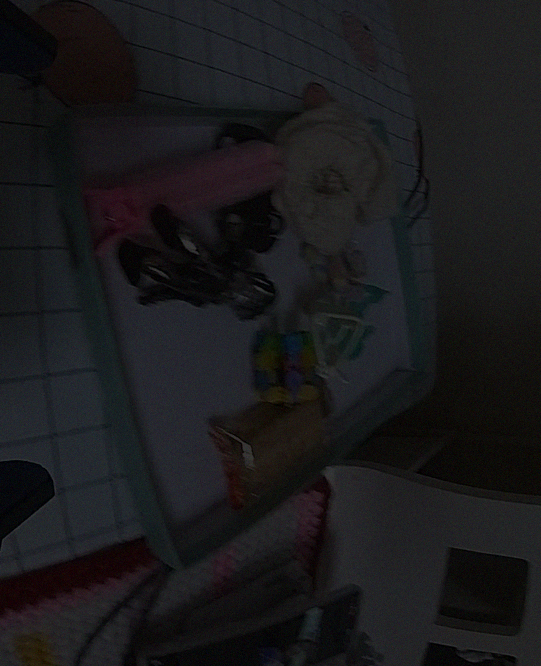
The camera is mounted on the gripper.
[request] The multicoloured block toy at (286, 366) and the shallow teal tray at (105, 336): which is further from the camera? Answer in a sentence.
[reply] My answer is the multicoloured block toy.
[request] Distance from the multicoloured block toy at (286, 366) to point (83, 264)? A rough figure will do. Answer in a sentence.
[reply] It comes to 13 centimetres.
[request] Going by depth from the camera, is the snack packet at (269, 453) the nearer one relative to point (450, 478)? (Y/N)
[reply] Y.
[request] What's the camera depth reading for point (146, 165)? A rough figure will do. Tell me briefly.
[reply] Somewhere near 22 centimetres.
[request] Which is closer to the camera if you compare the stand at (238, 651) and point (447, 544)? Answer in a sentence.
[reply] The closer one is the stand at (238, 651).
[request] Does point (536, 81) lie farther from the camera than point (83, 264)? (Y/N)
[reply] Y.
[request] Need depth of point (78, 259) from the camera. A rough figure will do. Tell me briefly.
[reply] Roughly 18 centimetres.
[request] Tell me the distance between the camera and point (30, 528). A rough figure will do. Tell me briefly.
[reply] Estimated at 19 centimetres.
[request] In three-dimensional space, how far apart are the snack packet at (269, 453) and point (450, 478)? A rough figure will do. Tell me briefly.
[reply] ~41 centimetres
